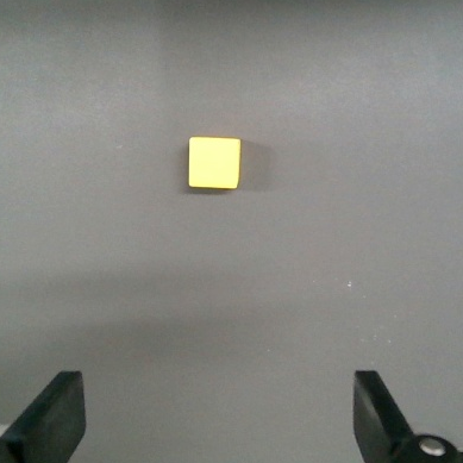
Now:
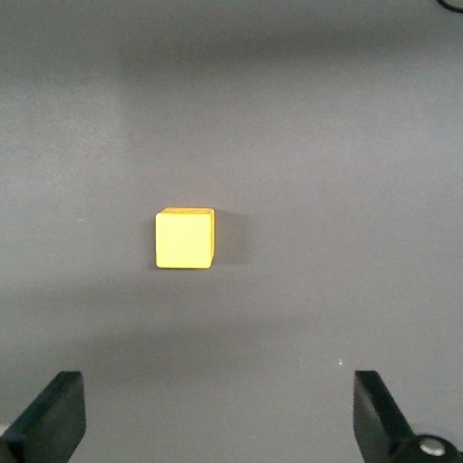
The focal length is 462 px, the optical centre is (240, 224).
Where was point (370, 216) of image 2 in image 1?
[383, 150]
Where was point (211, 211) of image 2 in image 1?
[238, 140]
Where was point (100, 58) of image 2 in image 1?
out of view
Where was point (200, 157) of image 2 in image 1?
[229, 91]
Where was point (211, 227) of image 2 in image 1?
[238, 153]
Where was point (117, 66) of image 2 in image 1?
[156, 4]
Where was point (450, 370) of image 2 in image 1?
[449, 295]
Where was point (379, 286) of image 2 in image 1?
[388, 215]
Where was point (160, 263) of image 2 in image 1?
[192, 182]
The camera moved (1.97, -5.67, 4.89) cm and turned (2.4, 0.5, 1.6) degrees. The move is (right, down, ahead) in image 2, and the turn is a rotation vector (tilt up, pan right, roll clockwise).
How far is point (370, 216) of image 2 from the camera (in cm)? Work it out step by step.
Same point in image 1: (383, 150)
Lens distortion: small
Without the rotation = (383, 150) rotated by (-2.4, -0.5, -1.6) degrees = (376, 166)
Parallax in y = 166 - 216 = -50 px
Pixels from centre = 166 - 224 = -58 px
Depth = (focal length × move down - pixels from centre × move ahead) / parallax = (462 × (-5.67) - (-58) × 4.89) / (-50) = (-2619.54 - (-283.62)) / (-50) = -2335.92 / (-50) = 46.7 cm
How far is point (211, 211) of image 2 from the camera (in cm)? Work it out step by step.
Same point in image 1: (238, 140)
Lens distortion: small
Without the rotation = (238, 140) rotated by (-2.4, -0.5, -1.6) degrees = (232, 160)
Parallax in y = 160 - 211 = -51 px
Pixels from centre = 160 - 224 = -64 px
Depth = (focal length × move down - pixels from centre × move ahead) / parallax = (462 × (-5.67) - (-64) × 4.89) / (-51) = (-2619.54 - (-312.96)) / (-51) = -2306.58 / (-51) = 45.2 cm
